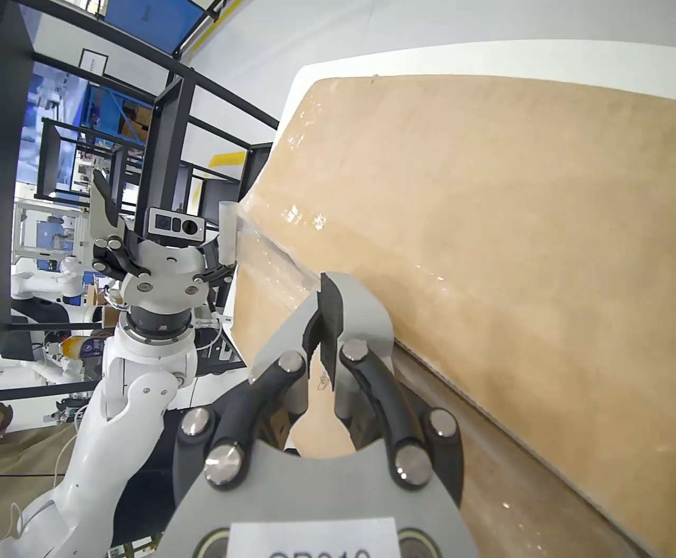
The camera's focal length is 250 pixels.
range to point (383, 393) ... 6.7 centimetres
point (452, 460) / point (105, 214) distance ... 23.5 centimetres
nearest pick (point (374, 464), point (251, 168)) ... point (374, 464)
